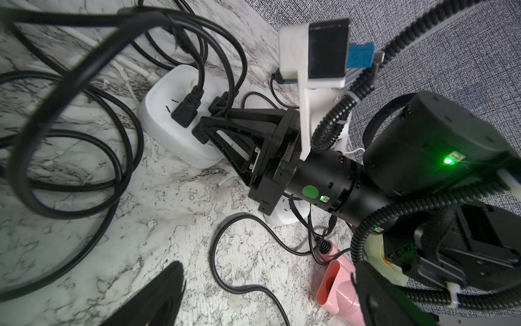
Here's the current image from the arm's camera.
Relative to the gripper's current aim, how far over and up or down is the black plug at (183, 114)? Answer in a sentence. Relative to where the gripper currently aims, the black plug at (183, 114) lies 77 mm left and 51 mm up.
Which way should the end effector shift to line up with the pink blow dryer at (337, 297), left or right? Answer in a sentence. Aligning the TCP with the pink blow dryer at (337, 297) requires a shift to the right.
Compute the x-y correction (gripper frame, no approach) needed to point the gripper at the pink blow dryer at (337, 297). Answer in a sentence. The sideways and vertical offset from the gripper's axis to the pink blow dryer at (337, 297) is 112 mm right and 213 mm down.
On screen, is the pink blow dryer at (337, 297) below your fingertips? Yes.
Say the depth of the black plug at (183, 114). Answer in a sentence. Along the camera's viewing axis, the black plug at (183, 114) is 171 mm out.
